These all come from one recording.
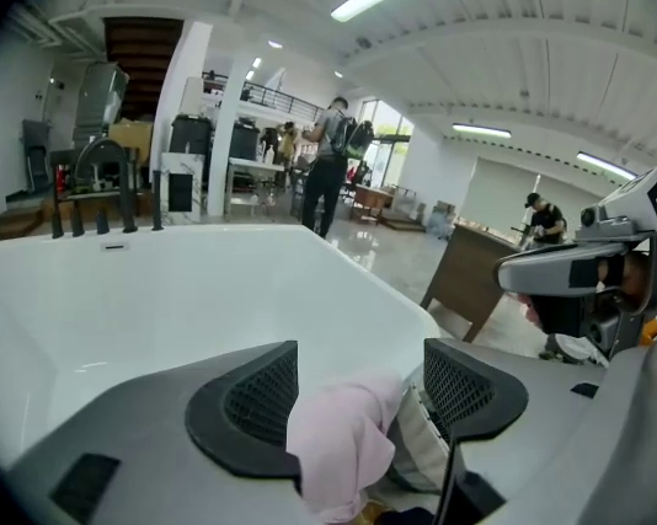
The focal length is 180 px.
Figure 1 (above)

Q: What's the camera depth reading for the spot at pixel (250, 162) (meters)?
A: ~2.27 m
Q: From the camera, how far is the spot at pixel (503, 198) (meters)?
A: ~3.40 m
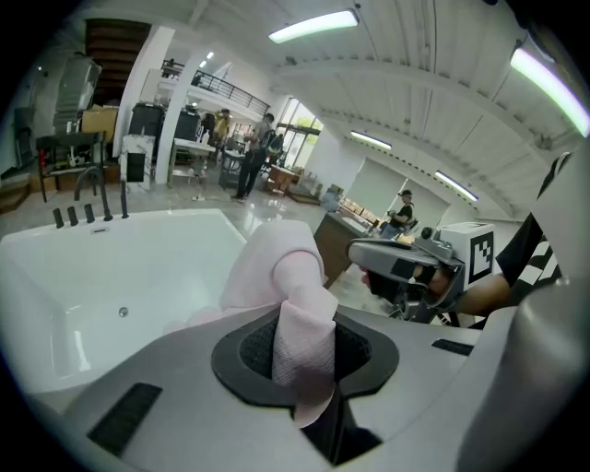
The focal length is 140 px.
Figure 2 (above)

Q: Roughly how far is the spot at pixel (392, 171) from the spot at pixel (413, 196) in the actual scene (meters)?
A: ~1.20 m
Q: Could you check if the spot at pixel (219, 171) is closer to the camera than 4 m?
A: yep
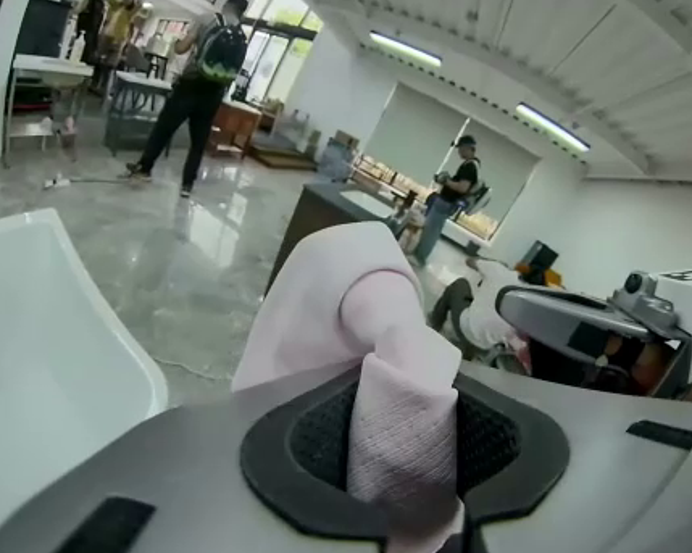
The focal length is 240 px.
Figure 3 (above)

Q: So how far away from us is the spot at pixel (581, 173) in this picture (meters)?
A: ~3.37 m
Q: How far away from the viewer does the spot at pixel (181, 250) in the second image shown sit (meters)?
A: ~0.64 m
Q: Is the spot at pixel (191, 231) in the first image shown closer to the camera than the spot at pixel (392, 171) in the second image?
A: yep
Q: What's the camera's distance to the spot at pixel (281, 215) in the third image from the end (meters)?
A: ~3.07 m
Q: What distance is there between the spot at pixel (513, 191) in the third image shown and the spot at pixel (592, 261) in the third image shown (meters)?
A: ~2.32 m
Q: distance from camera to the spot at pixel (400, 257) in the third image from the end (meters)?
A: ~2.48 m
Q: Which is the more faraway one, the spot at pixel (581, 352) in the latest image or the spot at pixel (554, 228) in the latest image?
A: the spot at pixel (554, 228) in the latest image
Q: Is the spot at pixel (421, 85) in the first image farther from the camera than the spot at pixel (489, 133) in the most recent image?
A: nope
